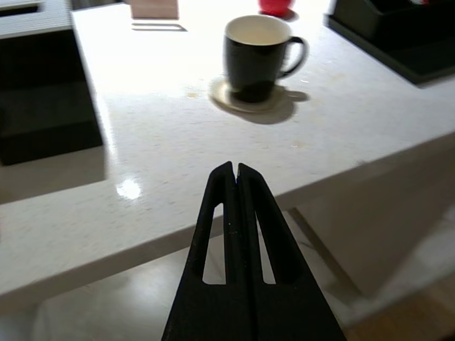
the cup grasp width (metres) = 0.094
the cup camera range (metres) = 0.458
